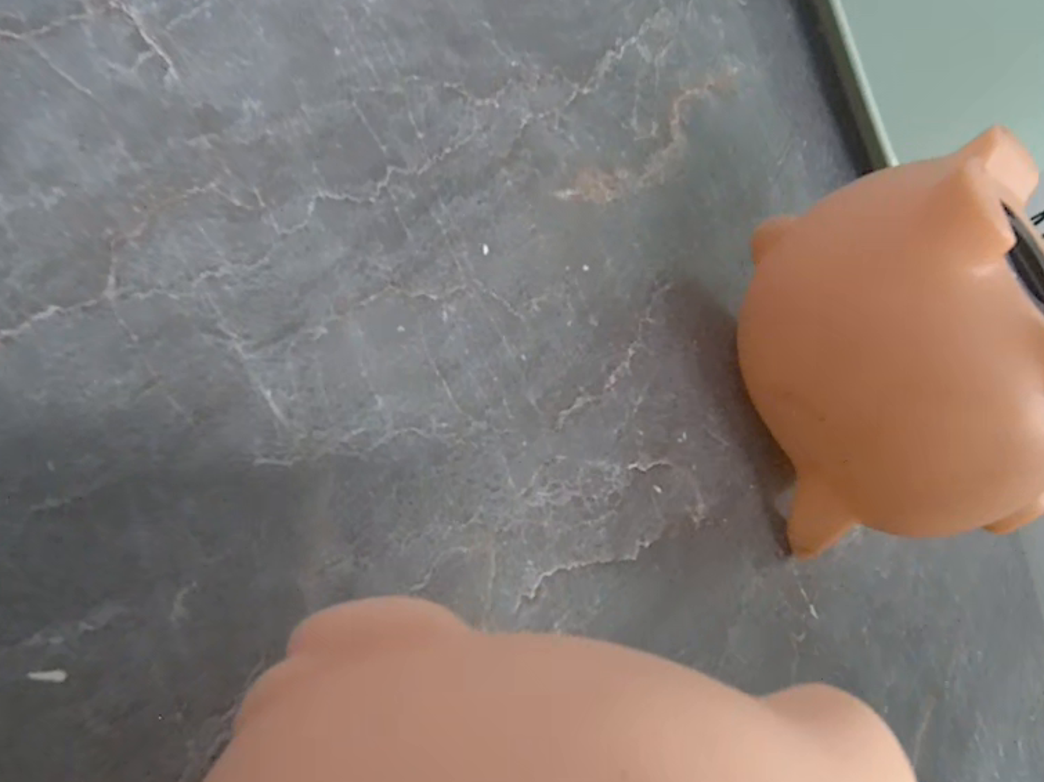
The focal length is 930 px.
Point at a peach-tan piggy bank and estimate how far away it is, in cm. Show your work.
Position in the image: (928, 370)
Endpoints: (883, 170), (985, 526)
Size in the image = sqrt((985 - 883)**2 + (526 - 170)**2) = 370 px
Real size ~ 11.0 cm
Depth = focal length * real size / size in the image = 930 * 11.0 / 370 = 27.6 cm
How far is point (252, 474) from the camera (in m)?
0.175
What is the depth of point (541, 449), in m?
0.242
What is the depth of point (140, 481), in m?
0.158
